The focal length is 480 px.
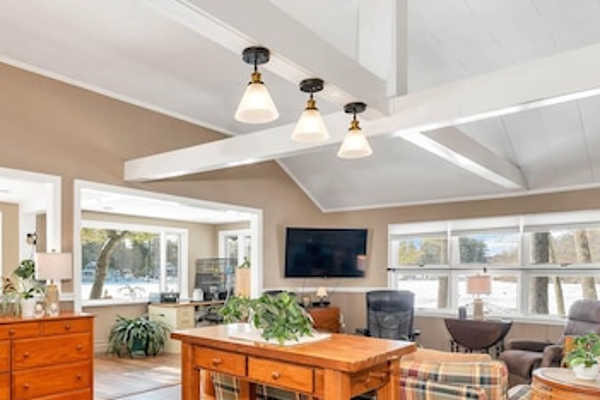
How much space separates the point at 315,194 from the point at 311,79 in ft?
15.1

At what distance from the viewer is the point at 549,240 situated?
6046mm

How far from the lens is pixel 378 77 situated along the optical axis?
327 cm

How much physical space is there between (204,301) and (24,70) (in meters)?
5.00

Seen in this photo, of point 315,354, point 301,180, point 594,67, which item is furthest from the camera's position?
point 301,180

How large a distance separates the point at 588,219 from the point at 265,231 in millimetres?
3675

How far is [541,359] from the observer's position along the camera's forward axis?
15.2 ft

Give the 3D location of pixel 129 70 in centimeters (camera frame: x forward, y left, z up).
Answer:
(424, 152, 112)

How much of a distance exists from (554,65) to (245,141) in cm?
215

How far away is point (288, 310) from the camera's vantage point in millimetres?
2401

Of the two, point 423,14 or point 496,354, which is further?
point 496,354

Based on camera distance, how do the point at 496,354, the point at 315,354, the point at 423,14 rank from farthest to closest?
the point at 496,354 → the point at 423,14 → the point at 315,354

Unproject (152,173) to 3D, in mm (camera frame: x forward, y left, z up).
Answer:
(4474, 1411, 239)

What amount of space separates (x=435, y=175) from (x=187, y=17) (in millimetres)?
4591

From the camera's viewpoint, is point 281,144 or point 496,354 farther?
point 496,354

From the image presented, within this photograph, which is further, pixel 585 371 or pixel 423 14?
pixel 423 14

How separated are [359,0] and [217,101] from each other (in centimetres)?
212

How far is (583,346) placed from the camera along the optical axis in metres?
2.50

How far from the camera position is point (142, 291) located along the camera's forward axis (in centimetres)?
787

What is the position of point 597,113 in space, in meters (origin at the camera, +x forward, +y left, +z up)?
(4.80, -2.59, 0.72)

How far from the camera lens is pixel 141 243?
8080mm

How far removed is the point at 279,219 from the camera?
21.7ft

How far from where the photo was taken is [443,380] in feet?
7.79
